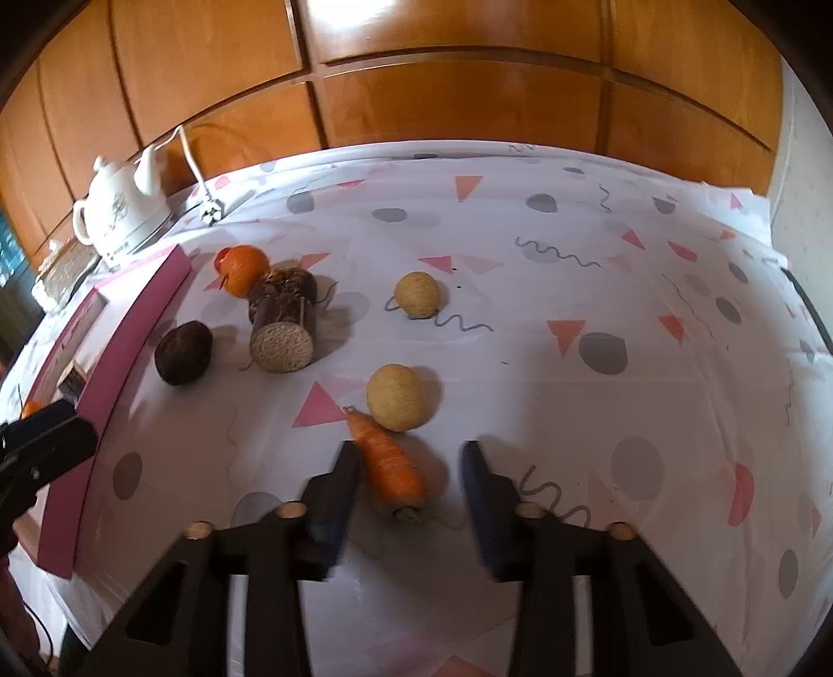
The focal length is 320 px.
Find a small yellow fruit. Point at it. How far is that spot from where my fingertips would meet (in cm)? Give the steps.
Where the fingertips would meet: at (411, 451), depth ≈ 12.9 cm
Small yellow fruit: at (417, 290), depth ≈ 17.5 cm
Ahead = object depth - fingertip depth = 17.5 - 12.9 = 4.6 cm
Right of the fingertips ≈ 0.4 cm
Down from the fingertips ≈ -7.7 cm
Distance = sqrt(ahead^2 + right^2 + down^2) = sqrt(4.6^2 + 0.4^2 + (-7.7)^2) = 9.0 cm
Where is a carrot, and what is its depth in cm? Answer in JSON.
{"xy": [397, 485], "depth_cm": 10.6}
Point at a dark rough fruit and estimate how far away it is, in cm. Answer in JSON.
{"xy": [183, 351], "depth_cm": 15.7}
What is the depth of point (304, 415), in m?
0.149
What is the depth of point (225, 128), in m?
0.343
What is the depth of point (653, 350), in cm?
15.0
